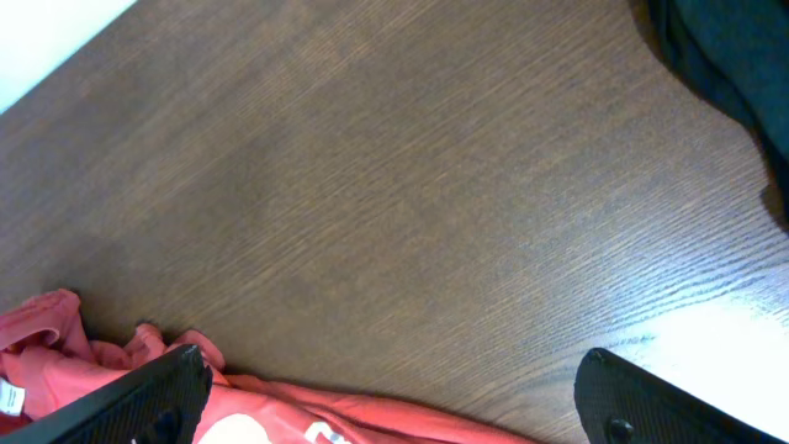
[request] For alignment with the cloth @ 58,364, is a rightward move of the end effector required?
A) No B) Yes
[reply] A
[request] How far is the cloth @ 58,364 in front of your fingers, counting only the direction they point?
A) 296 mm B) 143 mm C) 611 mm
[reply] B
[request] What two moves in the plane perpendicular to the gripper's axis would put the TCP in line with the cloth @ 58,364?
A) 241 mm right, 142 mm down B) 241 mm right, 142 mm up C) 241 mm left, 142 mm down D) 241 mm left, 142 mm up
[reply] C
